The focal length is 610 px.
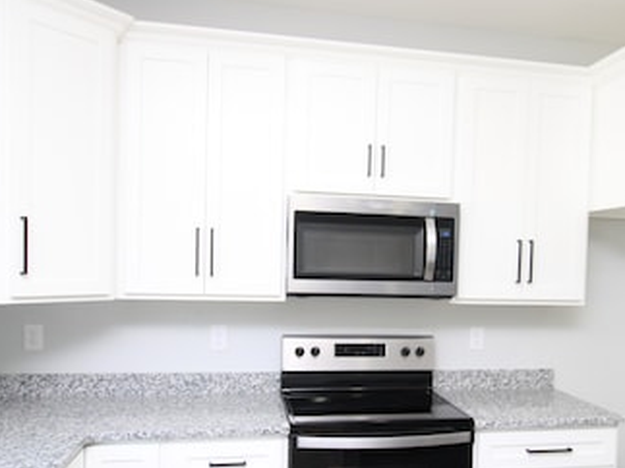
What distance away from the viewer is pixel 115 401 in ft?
8.62

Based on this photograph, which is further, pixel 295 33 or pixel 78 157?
pixel 295 33

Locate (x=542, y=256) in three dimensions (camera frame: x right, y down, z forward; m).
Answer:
(1.04, 0.10, 2.67)

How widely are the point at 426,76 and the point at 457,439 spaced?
59.3 inches

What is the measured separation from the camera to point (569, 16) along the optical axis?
2.86 m

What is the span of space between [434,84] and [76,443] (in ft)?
6.43

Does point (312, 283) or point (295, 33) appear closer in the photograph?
point (312, 283)

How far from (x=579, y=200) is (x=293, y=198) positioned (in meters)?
1.30

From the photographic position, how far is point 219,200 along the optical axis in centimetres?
251

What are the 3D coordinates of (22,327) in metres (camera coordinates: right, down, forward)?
(-1.24, 0.41, 2.70)

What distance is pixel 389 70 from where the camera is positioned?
261 centimetres

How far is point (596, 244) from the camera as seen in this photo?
305 cm

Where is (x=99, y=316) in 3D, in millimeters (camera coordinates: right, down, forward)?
(-927, 370, 2735)

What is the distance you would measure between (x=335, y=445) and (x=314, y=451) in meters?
0.08

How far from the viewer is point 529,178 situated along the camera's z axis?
2.68 m

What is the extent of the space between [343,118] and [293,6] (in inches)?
26.9

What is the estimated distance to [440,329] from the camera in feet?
9.49

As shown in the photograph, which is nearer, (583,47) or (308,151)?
(308,151)

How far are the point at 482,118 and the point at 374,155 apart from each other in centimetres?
51

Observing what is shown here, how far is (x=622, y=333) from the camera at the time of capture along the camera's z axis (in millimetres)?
3056

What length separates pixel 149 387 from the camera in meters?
2.72
